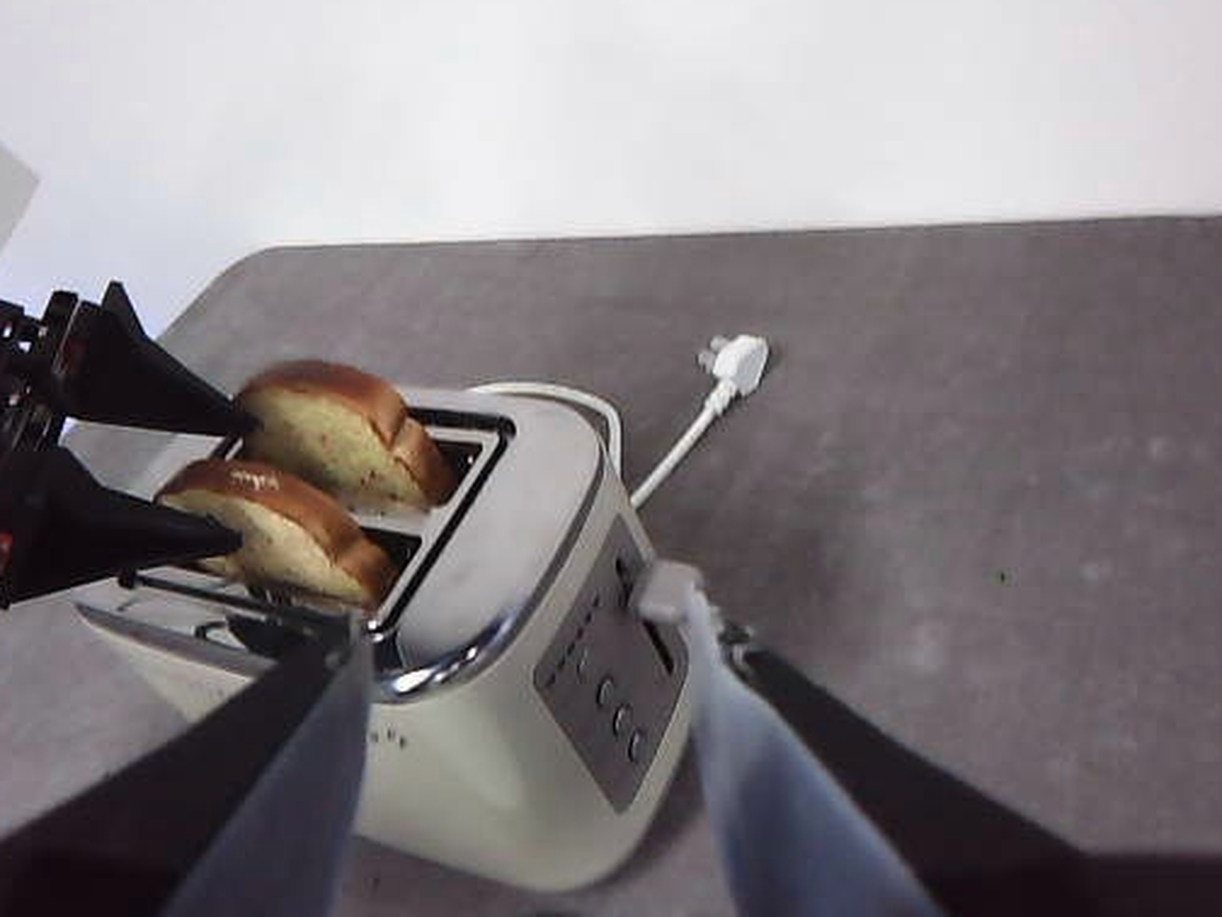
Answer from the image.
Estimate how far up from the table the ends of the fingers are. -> The drop is 14.3 inches.
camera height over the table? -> The camera is at 18.2 inches.
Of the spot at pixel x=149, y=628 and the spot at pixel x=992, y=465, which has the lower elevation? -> It's the spot at pixel x=992, y=465.
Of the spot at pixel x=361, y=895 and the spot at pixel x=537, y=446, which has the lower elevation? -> The spot at pixel x=361, y=895 is lower.
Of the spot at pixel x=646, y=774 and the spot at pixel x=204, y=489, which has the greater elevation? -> The spot at pixel x=204, y=489 is higher.
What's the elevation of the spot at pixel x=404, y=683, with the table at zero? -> Its height is 6.9 inches.
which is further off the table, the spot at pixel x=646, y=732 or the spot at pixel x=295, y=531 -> It's the spot at pixel x=295, y=531.
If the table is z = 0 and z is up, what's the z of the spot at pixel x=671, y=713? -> It's 1.8 inches up.
